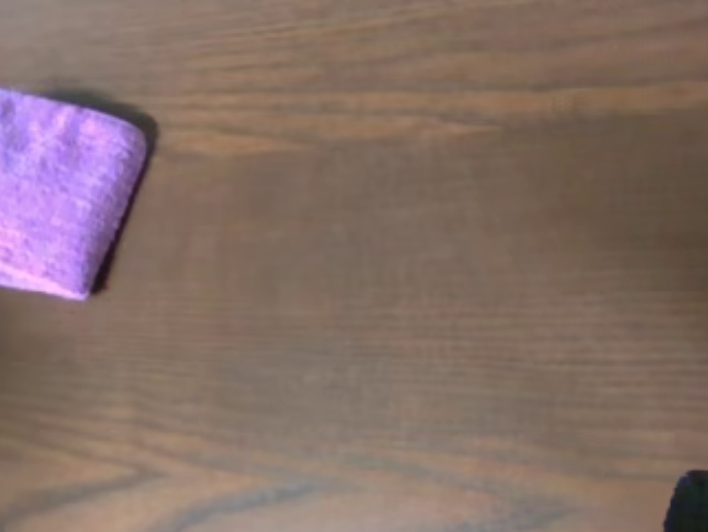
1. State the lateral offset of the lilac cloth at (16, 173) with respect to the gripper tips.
Left by 17.3 centimetres
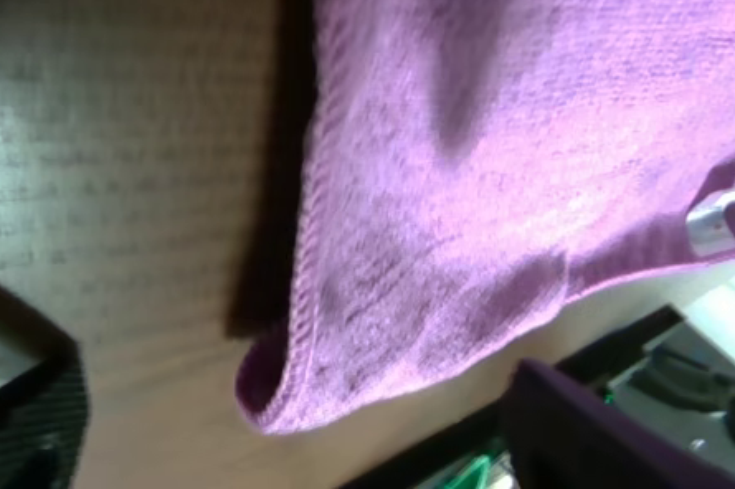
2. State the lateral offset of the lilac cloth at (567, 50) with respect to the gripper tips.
Right by 5.4 centimetres
